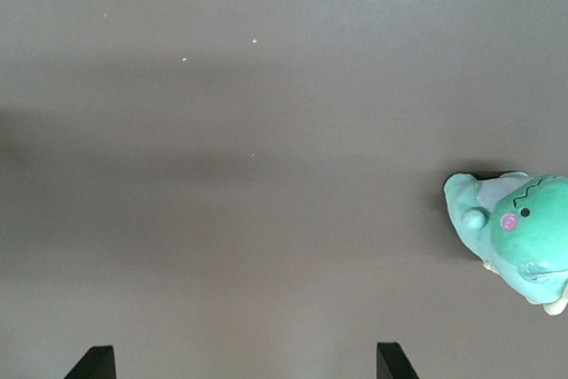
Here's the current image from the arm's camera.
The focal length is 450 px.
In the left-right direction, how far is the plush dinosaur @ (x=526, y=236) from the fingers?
Right: 24.2 cm

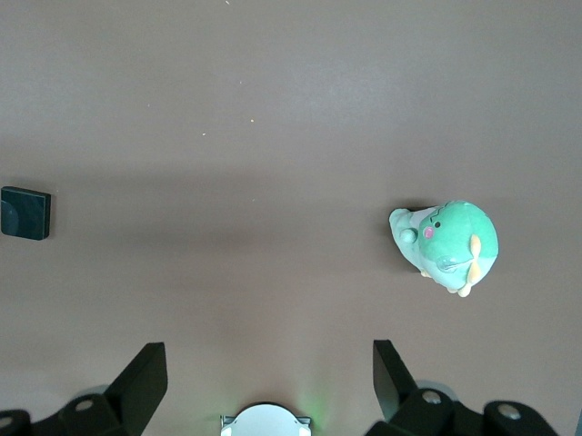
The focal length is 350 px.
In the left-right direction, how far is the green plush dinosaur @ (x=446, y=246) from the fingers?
Right: 21.7 cm

